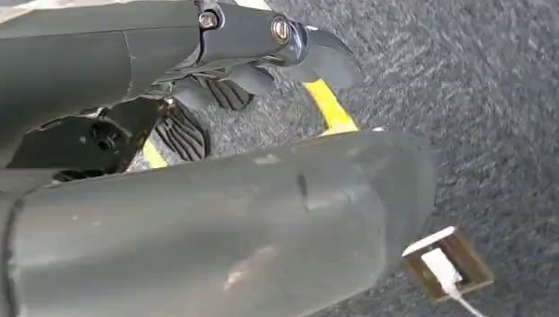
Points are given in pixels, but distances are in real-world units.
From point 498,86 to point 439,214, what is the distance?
23.9cm

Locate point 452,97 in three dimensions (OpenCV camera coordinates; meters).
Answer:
(0.276, -0.097, 0.665)

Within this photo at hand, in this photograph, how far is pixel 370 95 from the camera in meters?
0.721

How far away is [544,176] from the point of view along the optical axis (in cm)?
64.4

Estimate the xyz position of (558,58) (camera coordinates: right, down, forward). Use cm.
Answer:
(38.8, -13.9, 59.1)

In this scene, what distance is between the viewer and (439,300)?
0.783 m

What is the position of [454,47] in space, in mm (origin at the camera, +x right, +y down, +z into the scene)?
(268, -171, 642)

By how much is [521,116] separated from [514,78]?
60 mm

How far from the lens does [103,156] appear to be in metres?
0.474

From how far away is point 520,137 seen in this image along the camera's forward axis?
64.1 cm

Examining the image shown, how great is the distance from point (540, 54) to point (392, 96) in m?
0.210

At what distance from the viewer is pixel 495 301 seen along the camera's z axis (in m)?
0.736

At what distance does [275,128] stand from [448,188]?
1.137 feet

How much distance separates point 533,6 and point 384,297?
577 millimetres

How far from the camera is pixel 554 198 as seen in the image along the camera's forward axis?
64.8 centimetres

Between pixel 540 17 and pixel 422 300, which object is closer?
pixel 540 17

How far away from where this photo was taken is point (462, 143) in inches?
26.76

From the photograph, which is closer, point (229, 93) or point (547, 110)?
point (547, 110)

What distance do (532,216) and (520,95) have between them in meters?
0.200

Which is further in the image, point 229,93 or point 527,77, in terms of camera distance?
point 229,93

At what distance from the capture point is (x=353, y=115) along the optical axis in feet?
2.451
